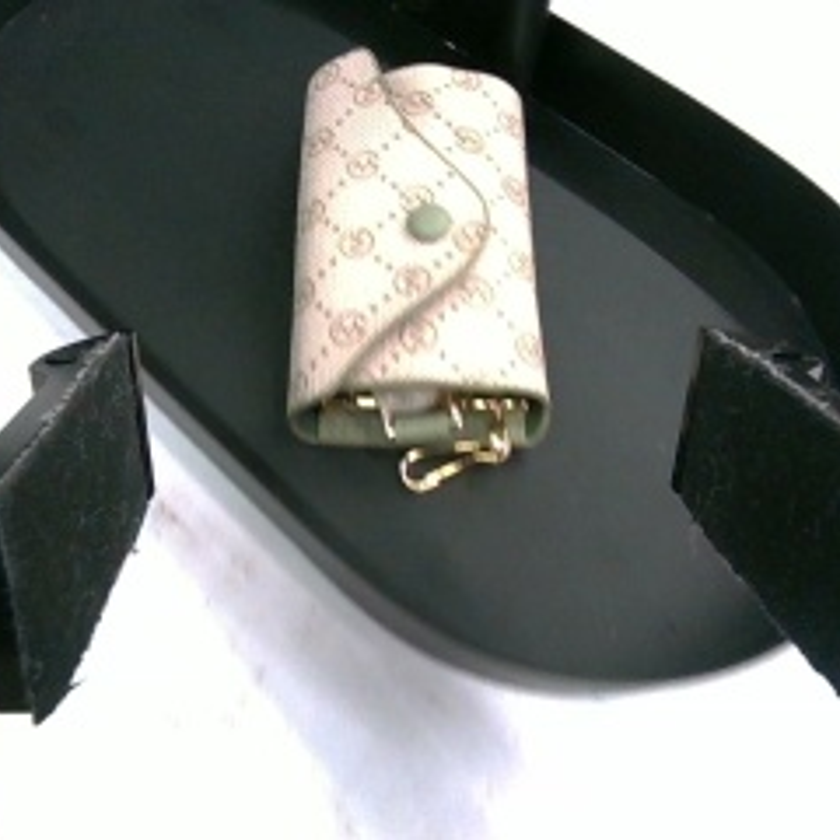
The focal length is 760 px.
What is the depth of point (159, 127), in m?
0.236
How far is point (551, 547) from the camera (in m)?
0.177
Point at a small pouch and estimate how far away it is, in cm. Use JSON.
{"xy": [418, 344], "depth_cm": 16.8}
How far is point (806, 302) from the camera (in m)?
0.197
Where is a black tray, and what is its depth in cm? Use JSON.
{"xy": [110, 110], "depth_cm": 23.9}
